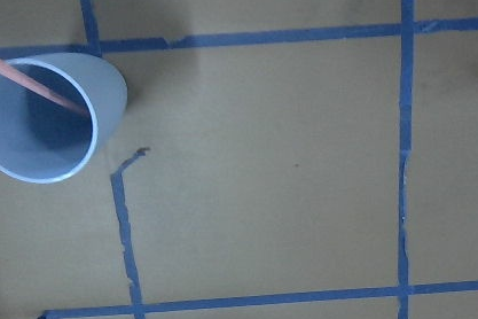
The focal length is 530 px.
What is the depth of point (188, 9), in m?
0.411
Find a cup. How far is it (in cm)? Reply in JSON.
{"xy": [36, 121], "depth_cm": 38.4}
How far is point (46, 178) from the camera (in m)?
0.340
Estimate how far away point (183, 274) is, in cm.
48.2
